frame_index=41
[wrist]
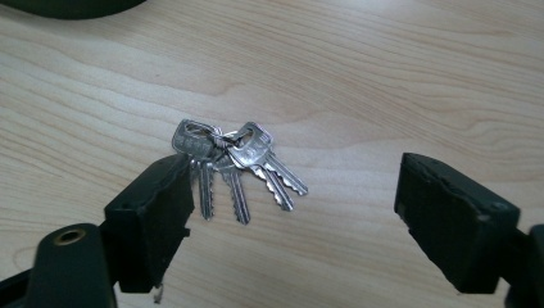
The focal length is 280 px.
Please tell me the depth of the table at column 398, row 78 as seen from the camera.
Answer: About 0.18 metres.
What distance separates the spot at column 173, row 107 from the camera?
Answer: About 0.16 metres.
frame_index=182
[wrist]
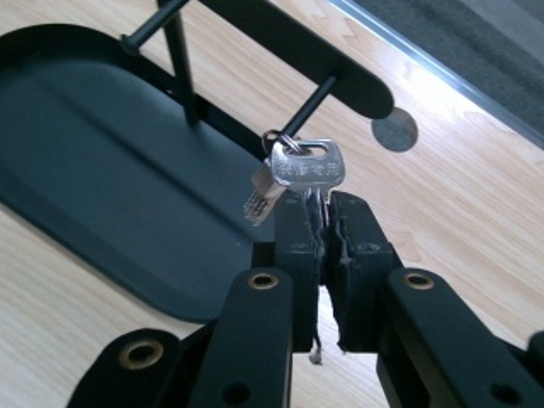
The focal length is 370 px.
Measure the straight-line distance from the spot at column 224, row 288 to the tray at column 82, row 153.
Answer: About 0.16 metres.
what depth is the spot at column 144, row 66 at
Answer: About 0.34 metres.
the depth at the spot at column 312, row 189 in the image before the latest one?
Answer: About 0.16 metres.
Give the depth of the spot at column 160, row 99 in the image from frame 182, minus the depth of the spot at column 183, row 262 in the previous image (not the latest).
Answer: 0.19 metres.
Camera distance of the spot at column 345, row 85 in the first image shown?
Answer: About 0.17 metres.
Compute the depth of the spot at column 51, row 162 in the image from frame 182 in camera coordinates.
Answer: About 0.30 metres.
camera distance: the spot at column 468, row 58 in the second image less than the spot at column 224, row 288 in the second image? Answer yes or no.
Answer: No.
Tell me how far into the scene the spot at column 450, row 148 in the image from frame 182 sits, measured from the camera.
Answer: About 0.36 metres.
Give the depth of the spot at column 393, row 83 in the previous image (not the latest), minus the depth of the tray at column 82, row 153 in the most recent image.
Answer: -0.13 metres.
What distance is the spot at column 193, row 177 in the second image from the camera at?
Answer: About 0.32 metres.
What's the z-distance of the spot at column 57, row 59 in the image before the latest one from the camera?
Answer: About 0.17 metres.
